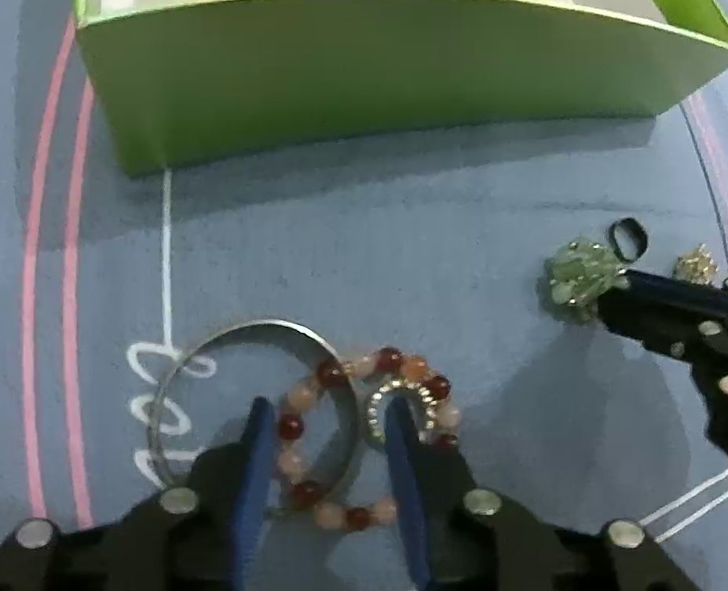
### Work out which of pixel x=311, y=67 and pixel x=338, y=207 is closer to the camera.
Pixel x=311, y=67

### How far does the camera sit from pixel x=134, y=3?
148mm

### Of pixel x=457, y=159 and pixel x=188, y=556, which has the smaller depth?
Pixel x=188, y=556

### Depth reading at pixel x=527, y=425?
161mm

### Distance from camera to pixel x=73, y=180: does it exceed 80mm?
Yes

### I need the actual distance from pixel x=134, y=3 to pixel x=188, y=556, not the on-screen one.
187mm

